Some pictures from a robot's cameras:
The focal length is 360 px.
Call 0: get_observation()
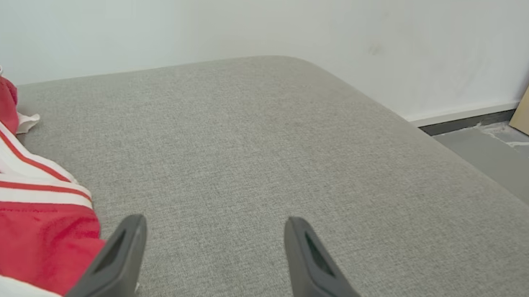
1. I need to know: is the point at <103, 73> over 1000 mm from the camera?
No.
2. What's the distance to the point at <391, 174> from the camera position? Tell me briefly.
About 288 mm from the camera.
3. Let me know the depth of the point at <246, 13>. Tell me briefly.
About 655 mm from the camera.
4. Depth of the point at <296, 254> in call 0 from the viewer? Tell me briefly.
I'd estimate 94 mm.
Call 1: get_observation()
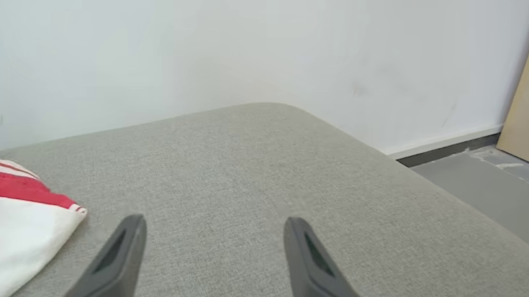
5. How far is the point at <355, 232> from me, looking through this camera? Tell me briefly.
The depth is 280 mm.
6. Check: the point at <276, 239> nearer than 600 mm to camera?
Yes.
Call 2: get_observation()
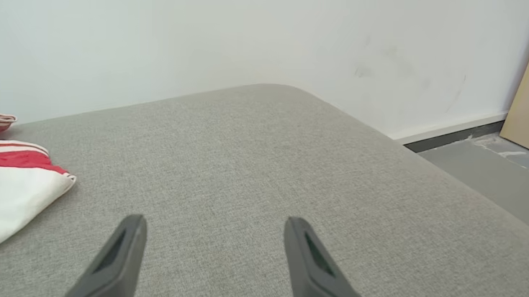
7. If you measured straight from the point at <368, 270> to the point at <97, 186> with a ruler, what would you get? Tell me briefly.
Straight line: 213 mm.
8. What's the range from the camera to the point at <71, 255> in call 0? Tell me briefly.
It's about 173 mm away.
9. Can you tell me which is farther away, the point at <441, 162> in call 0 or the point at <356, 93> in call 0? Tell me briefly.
The point at <356, 93> in call 0 is further.
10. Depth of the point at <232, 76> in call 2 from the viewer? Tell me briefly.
Somewhere near 715 mm.
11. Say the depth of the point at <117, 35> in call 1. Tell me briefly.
That's 591 mm.
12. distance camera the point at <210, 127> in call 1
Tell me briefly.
About 453 mm from the camera.
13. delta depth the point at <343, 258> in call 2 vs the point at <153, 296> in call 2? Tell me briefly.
Approximately 39 mm.
